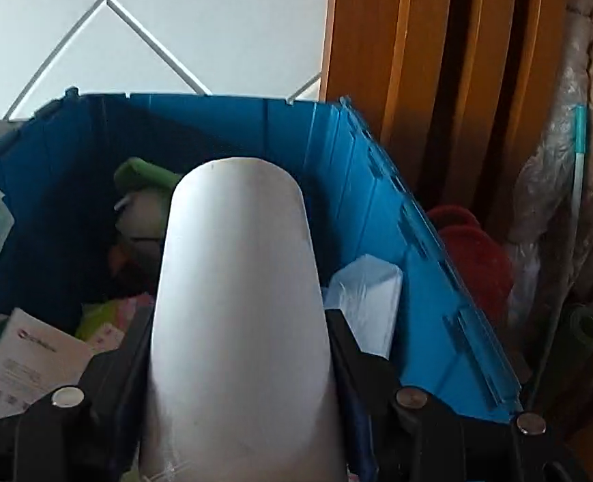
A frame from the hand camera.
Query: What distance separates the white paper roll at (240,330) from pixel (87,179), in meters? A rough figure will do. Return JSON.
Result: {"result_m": 0.54}
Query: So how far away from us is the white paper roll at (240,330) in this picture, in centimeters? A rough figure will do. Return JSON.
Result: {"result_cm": 9}
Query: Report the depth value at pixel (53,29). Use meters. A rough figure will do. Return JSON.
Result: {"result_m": 0.66}
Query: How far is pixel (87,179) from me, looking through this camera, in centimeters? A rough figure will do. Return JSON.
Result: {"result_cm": 54}
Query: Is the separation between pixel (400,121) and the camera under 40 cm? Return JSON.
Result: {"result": false}
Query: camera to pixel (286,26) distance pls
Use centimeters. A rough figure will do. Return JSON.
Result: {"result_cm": 74}
